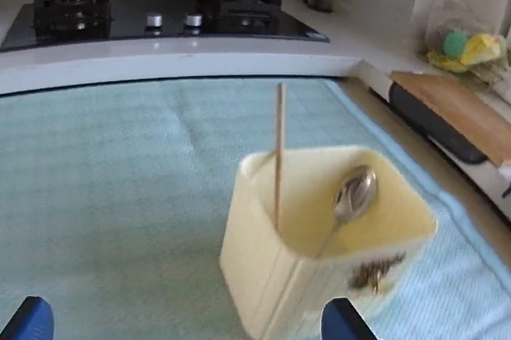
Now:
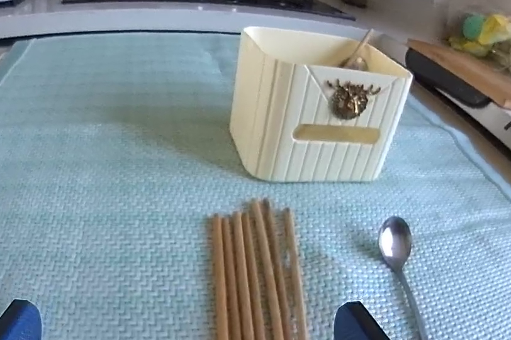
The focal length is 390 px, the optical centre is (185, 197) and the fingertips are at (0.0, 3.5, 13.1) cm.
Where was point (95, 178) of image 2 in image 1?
out of view
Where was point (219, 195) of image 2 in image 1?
out of view
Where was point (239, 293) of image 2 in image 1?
out of view
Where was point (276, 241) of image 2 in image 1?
out of view
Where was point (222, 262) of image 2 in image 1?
out of view
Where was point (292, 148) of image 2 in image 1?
[303, 321]
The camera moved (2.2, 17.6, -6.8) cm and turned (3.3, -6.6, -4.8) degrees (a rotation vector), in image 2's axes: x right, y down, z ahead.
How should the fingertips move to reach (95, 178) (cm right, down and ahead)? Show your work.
Match in image 1: out of view, so can't triangulate
Depth by eye ≈ 36.8 cm
Right of the camera = (x - centre x) · depth / focal length = (95 - 185) · 36.8 / 390 = -8.5 cm
Down from the camera = (y - centre y) · depth / focal length = (178 - 197) · 36.8 / 390 = -1.8 cm
From the fingertips = (right, down, depth) - fingertips = (-8.5, -1.8, 36.8) - (0.0, 3.5, 13.1) = (-8.5, -5.3, 23.7) cm
Between the fingers? no
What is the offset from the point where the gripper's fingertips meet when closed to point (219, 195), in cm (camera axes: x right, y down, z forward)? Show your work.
Match in image 1: out of view, so can't triangulate
Depth by eye ≈ 35.9 cm
Right of the camera = (x - centre x) · depth / focal length = (219 - 185) · 35.9 / 390 = 3.1 cm
Down from the camera = (y - centre y) · depth / focal length = (195 - 197) · 35.9 / 390 = -0.2 cm
From the fingertips = (right, down, depth) - fingertips = (3.1, -0.2, 35.9) - (0.0, 3.5, 13.1) = (3.1, -3.7, 22.8) cm
Between the fingers? no
